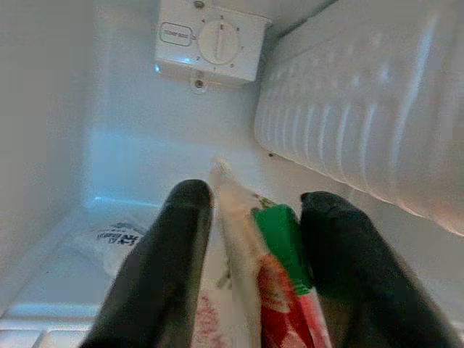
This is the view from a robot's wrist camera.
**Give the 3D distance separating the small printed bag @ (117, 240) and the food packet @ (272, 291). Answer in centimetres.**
About 19.4 cm.

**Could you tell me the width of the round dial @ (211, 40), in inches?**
About 1.1 in.

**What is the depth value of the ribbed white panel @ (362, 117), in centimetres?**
About 12.1 cm.

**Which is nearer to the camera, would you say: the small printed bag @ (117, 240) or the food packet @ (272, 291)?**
The food packet.

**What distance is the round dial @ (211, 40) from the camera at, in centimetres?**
About 21.2 cm.

